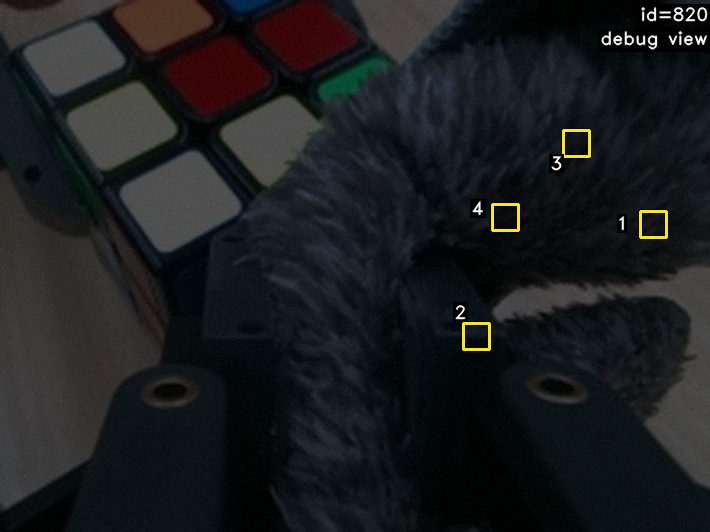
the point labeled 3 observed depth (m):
0.09
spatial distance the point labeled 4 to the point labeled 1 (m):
0.02
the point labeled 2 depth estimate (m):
0.08
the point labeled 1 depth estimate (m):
0.09
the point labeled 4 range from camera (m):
0.09
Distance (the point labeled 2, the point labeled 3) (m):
0.03
